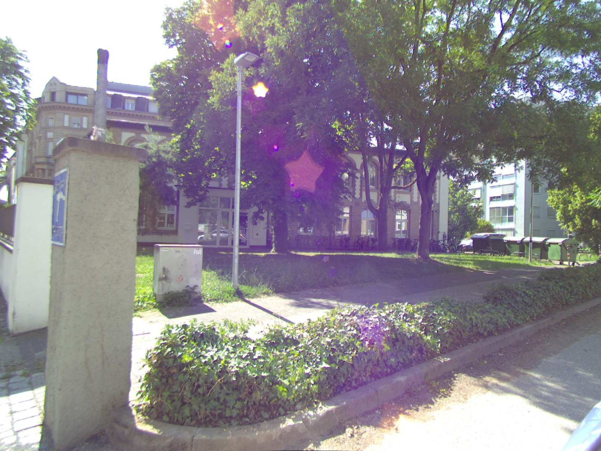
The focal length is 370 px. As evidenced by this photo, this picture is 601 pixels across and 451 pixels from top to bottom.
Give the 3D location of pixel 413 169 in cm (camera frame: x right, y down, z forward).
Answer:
(406, -192, 1327)

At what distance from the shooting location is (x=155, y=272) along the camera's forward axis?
6.65 m

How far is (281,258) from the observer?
52.8 feet

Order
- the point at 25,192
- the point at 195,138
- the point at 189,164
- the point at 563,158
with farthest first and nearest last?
1. the point at 25,192
2. the point at 195,138
3. the point at 189,164
4. the point at 563,158

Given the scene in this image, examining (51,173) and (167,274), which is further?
(51,173)

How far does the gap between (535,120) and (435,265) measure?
24.3ft

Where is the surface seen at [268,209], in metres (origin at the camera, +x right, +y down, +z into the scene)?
(-1.22, -0.58, 14.17)

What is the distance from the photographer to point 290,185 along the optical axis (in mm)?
13158

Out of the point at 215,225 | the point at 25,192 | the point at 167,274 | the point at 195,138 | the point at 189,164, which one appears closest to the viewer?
the point at 167,274

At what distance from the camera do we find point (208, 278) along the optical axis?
8.79 m

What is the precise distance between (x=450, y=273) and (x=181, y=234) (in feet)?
55.3

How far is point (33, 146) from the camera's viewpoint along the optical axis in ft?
178

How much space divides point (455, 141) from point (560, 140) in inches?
102

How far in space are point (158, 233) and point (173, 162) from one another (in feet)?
21.2

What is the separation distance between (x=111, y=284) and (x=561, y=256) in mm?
22002

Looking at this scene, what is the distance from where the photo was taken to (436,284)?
9.42m

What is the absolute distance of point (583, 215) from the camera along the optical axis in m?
33.8

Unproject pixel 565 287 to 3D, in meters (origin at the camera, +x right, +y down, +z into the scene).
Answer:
(5.13, 1.15, 7.14)

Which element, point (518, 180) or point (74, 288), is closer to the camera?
point (74, 288)

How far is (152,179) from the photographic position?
1807cm

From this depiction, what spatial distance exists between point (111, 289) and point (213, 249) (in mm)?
13788

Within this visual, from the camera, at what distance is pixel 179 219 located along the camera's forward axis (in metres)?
23.5

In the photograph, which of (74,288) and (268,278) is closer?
(74,288)
